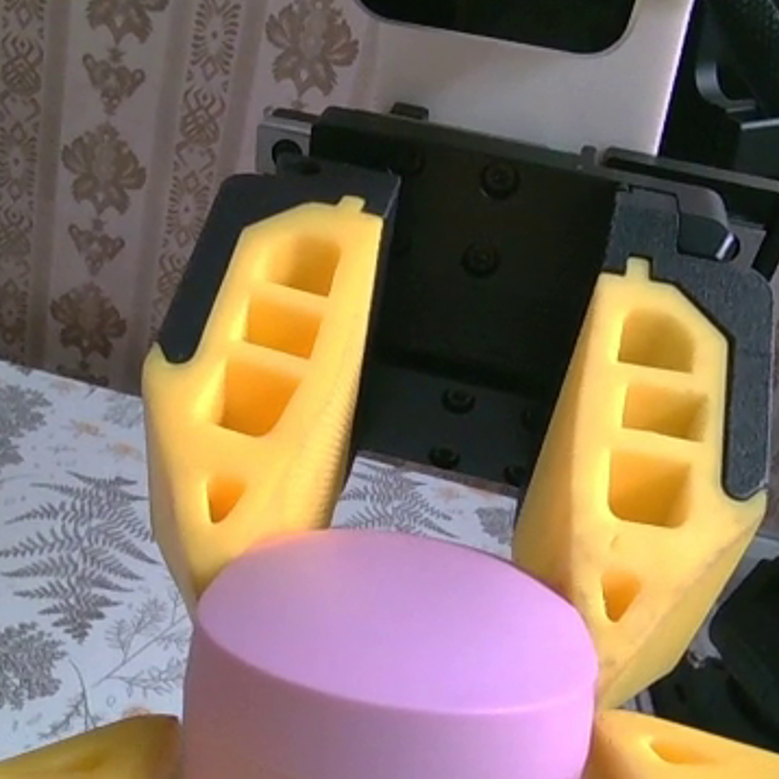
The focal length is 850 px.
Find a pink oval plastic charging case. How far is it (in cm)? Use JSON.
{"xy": [390, 688], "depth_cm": 6.7}
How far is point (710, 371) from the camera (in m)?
0.115
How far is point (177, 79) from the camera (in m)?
0.633
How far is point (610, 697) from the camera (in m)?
0.098
